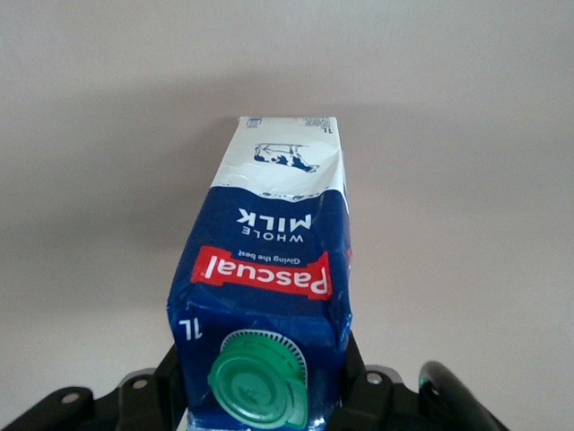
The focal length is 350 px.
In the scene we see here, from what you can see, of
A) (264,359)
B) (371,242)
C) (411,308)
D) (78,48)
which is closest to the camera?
(264,359)

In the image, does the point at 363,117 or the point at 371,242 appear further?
the point at 371,242

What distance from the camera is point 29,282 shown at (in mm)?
421

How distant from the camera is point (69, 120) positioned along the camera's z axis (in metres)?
0.336

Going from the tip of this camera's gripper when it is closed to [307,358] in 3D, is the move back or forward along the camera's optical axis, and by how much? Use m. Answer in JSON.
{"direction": "back", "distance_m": 0.049}

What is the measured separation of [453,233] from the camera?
0.405 m

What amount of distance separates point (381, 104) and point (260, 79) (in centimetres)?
11.9

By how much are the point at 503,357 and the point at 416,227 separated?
27.4cm

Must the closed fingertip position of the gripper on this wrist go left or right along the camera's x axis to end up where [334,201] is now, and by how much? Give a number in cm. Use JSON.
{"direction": "right", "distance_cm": 3.3}

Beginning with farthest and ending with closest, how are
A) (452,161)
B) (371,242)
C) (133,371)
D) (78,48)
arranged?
(133,371) → (371,242) → (452,161) → (78,48)

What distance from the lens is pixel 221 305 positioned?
11.6 cm

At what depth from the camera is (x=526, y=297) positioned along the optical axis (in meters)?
0.452

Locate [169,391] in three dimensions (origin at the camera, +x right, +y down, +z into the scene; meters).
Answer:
(-0.041, 0.060, 0.118)

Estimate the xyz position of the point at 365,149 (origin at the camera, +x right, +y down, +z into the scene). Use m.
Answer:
(0.078, -0.069, 0.357)

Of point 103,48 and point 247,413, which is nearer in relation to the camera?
point 247,413

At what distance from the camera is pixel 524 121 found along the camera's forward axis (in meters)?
0.348

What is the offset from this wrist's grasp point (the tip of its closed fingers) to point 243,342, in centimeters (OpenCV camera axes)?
(-0.4, -1.9, -5.1)

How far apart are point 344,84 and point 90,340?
45.7cm

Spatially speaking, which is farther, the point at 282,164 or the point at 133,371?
the point at 133,371

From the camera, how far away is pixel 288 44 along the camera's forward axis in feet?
1.021

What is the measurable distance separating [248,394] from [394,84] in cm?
30.5

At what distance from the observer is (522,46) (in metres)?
0.317

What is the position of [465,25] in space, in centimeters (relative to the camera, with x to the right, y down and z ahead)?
(15.8, -17.1, 30.8)

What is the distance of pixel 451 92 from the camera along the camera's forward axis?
1.094ft

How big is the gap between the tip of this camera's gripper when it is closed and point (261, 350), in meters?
0.057

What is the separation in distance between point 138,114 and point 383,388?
326mm

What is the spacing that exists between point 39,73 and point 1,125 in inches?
2.74
